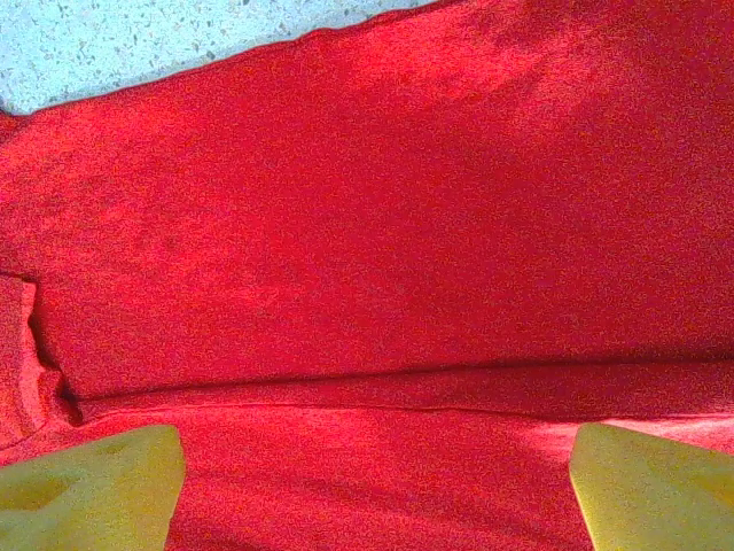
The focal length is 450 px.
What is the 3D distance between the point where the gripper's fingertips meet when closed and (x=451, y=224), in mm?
108

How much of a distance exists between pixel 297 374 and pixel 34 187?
0.639 feet

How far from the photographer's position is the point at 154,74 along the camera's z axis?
8.40 inches

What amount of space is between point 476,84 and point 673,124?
0.215 feet

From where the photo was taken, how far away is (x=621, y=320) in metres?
0.17

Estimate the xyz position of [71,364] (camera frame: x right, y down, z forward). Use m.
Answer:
(-0.198, 0.056, 0.297)

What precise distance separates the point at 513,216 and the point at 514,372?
6.5cm

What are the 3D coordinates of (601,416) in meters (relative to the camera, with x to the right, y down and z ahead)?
(0.093, 0.054, 0.177)

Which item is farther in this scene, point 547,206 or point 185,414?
point 185,414

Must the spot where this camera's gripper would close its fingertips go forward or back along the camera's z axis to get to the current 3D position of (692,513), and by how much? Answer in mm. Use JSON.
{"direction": "back", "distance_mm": 33}

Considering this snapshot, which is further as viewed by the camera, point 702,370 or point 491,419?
point 491,419

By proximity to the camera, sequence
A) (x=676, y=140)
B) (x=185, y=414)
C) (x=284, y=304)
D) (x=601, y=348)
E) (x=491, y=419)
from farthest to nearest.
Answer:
(x=185, y=414), (x=284, y=304), (x=491, y=419), (x=601, y=348), (x=676, y=140)

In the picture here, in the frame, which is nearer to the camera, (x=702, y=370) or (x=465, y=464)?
(x=702, y=370)

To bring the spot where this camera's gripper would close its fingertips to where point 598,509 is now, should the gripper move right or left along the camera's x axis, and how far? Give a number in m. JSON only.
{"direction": "right", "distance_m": 0.042}

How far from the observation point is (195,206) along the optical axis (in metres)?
0.22

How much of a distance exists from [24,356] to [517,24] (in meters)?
0.36

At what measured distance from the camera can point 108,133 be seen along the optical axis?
0.23 m

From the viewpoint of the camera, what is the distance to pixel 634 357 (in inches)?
6.57

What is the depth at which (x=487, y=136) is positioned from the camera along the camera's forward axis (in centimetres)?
16.5

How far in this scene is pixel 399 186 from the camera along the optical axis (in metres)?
0.18

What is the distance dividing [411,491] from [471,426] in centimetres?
5.2

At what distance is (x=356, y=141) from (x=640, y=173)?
0.344 ft

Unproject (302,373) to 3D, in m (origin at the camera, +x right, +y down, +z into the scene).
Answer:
(-0.034, 0.047, 0.228)

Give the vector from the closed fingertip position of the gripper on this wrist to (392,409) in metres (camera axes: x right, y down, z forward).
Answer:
(0.010, 0.027, 0.120)

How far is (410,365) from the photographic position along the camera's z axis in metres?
0.20

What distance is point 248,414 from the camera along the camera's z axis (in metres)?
0.25

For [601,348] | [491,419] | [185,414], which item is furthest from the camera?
[185,414]
